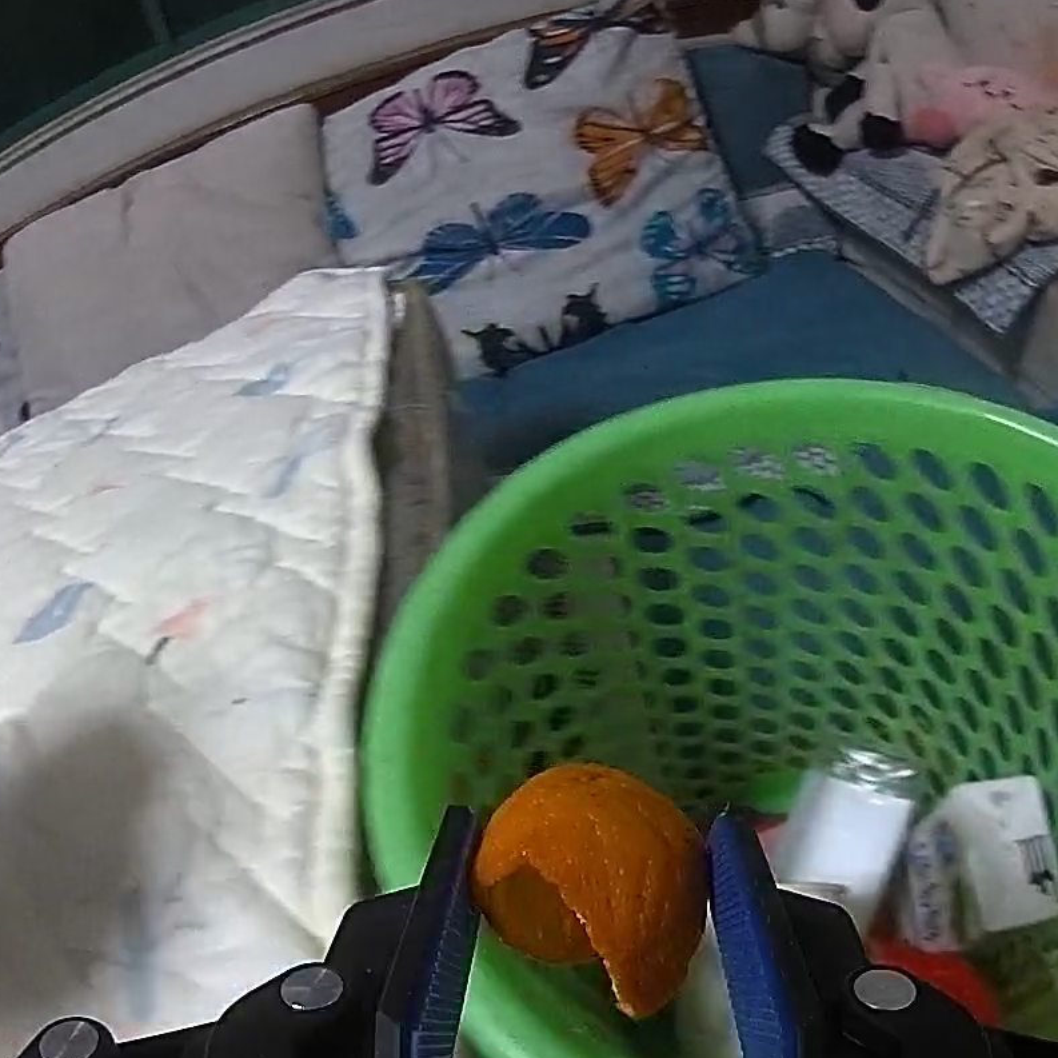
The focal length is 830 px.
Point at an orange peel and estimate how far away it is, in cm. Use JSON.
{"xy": [589, 883], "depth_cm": 10.7}
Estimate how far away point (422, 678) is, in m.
0.228
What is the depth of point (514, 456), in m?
0.929
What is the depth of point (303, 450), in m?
0.368
